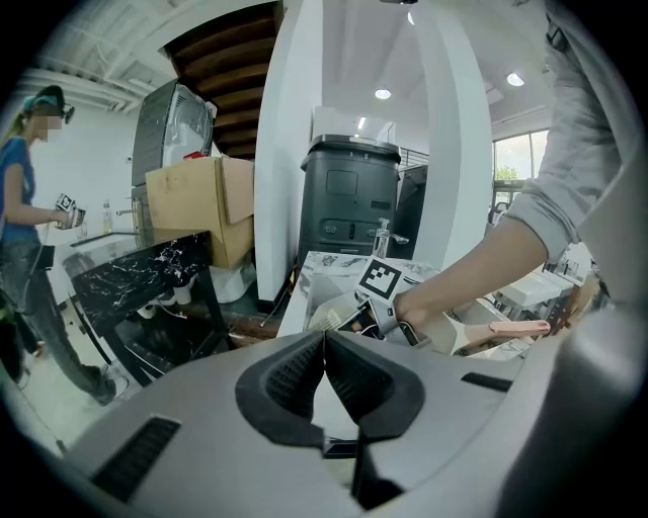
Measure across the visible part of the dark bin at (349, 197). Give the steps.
True size ≈ 53.8 cm
Edge pixels: (302, 200), (396, 203)
Size in pixels = √((396 - 302)² + (203 - 200)²) = 94 px
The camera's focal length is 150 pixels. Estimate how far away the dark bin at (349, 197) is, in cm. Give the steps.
Distance = focal length × true size / size in pixels = 150 × 53.8 / 94 = 85.9 cm
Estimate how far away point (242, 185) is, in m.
0.60
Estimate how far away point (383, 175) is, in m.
0.76
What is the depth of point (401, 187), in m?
1.10
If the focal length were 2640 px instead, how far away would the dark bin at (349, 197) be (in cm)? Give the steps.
Distance = focal length × true size / size in pixels = 2640 × 53.8 / 94 = 1511.0 cm
